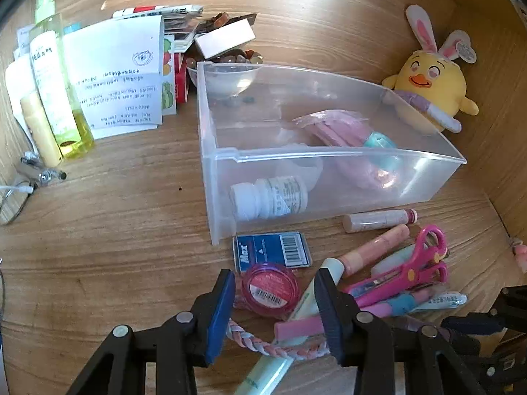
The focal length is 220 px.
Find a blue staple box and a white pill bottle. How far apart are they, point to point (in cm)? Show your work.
Blue staple box: at (272, 251), depth ≈ 14.7 cm
White pill bottle: at (268, 202), depth ≈ 13.7 cm
Gap in the image plane ≈ 3.2 cm
Depth gap = 14.7 − 13.7 = 1.0 cm
Distance = √(gap in the image plane² + depth gap²) = √(3.2² + 1.0²) = 3.4 cm
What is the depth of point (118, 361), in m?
0.05
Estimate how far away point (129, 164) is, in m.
0.18
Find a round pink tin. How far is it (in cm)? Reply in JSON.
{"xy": [269, 288], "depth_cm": 12.5}
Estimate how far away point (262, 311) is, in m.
0.11
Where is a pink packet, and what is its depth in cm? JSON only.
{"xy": [341, 136], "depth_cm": 22.0}
